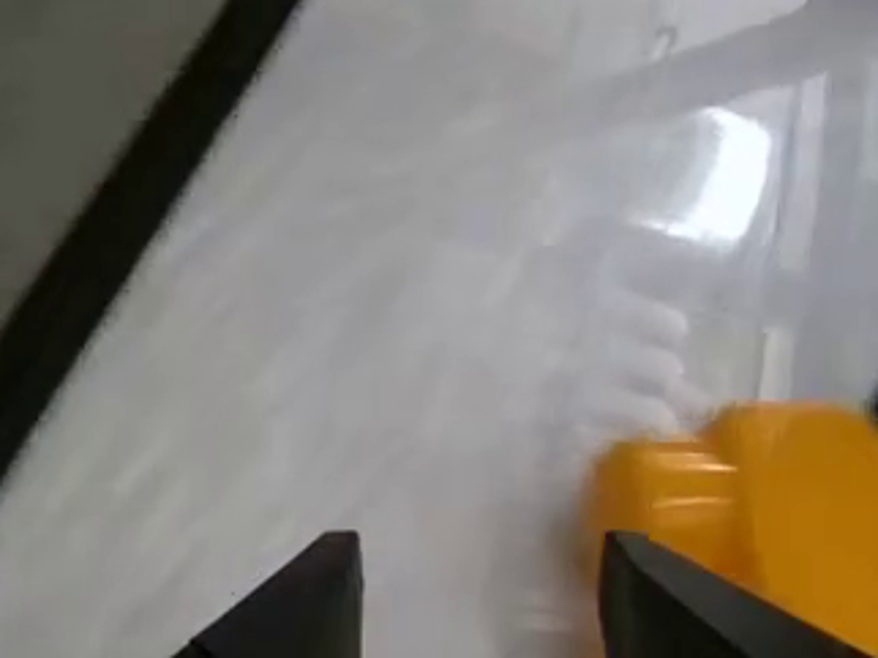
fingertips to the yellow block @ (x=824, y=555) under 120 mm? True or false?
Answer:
True
